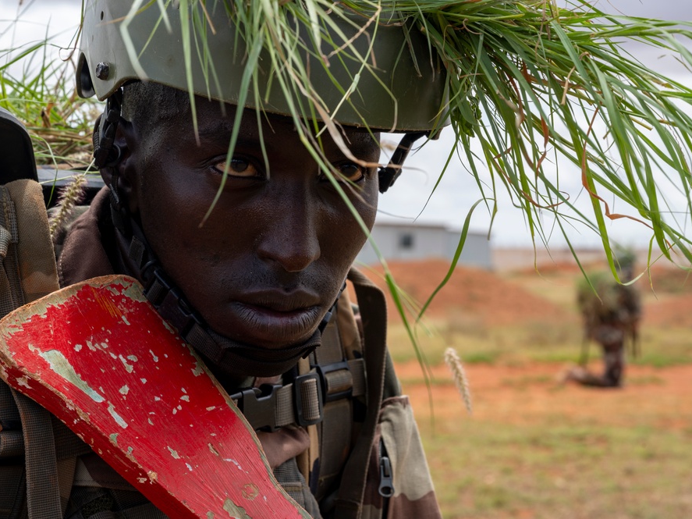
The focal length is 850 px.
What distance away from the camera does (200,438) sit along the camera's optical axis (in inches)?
70.1

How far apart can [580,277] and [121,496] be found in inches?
731

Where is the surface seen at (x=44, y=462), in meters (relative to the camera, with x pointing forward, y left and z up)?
(1.66, 0.59, -0.39)

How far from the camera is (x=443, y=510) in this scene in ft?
28.0

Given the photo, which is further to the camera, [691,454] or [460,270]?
[460,270]

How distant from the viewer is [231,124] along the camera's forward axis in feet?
5.58

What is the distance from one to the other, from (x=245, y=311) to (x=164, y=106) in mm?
461

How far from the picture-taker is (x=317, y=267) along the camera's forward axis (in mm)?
1822

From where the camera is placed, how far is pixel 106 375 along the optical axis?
1.74m

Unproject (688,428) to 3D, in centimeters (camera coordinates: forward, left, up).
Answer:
(1234, -496, -245)

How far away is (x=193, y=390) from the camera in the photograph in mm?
1852

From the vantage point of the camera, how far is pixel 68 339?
174 cm

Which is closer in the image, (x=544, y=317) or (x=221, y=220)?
(x=221, y=220)

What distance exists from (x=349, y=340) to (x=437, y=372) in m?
16.9

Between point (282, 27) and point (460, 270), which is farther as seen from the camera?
point (460, 270)

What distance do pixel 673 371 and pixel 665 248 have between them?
18234mm

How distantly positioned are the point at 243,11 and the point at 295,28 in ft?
0.33

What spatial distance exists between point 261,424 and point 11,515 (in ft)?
2.05

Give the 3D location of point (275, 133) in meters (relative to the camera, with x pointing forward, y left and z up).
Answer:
(1.69, 0.14, 0.25)

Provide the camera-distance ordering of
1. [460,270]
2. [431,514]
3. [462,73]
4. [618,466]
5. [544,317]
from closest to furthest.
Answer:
[462,73], [431,514], [618,466], [544,317], [460,270]

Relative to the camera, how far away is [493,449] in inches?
430

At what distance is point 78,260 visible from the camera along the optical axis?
2.02m

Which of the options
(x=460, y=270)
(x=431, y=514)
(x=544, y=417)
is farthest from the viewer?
(x=460, y=270)
